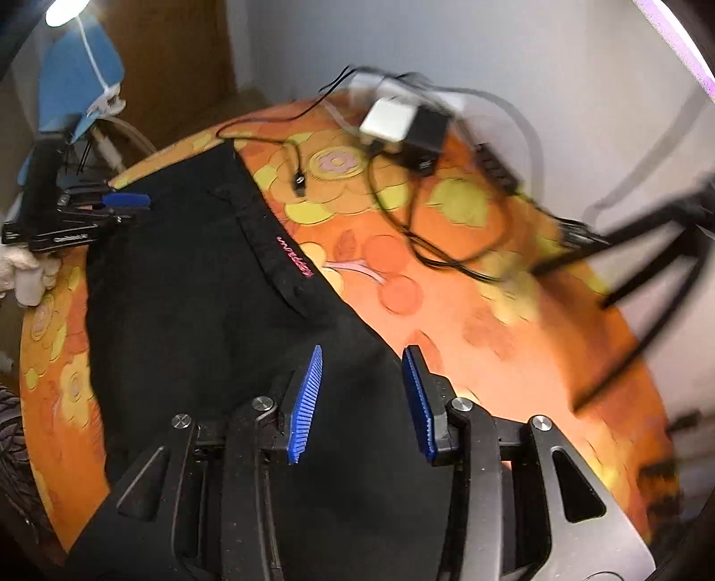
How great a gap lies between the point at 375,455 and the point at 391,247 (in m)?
0.147

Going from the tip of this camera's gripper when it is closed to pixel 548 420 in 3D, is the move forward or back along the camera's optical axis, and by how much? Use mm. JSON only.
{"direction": "back", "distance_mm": 65}

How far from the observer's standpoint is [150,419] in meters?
0.127

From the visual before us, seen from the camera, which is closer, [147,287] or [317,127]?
[147,287]

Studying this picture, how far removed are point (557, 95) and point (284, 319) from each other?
30.7cm

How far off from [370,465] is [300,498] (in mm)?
45

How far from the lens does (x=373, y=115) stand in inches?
9.91

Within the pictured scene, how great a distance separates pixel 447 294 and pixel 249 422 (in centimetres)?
16.0

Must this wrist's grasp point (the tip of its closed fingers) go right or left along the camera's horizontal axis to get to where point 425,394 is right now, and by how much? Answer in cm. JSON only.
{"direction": "right", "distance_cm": 2.1}

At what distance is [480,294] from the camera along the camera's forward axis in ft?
0.633

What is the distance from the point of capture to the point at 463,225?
0.751 feet

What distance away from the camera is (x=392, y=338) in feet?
0.568

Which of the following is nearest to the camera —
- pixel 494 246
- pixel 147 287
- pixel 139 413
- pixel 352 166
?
pixel 139 413

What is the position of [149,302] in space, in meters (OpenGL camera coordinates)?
(-0.163, -0.015, -0.170)

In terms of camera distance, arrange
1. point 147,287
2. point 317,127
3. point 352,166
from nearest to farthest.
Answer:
point 147,287, point 352,166, point 317,127

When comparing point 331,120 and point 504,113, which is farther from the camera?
point 331,120

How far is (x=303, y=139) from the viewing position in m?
0.297

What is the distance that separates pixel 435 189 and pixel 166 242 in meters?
0.255

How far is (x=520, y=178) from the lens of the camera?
0.227 meters

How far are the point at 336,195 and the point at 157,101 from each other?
1361 mm

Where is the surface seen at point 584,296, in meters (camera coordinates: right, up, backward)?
(0.215, -0.012, -0.199)

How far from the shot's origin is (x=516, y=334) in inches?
7.00

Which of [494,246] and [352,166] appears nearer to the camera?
[494,246]

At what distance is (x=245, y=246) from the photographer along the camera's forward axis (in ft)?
0.664

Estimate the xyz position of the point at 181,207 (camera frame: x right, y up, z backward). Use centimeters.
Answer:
(-17.5, 7.5, -22.4)

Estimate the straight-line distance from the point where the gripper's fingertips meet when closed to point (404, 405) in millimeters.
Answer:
45

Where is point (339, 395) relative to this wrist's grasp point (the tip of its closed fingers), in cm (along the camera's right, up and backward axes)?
(-1.2, -2.7, -1.9)
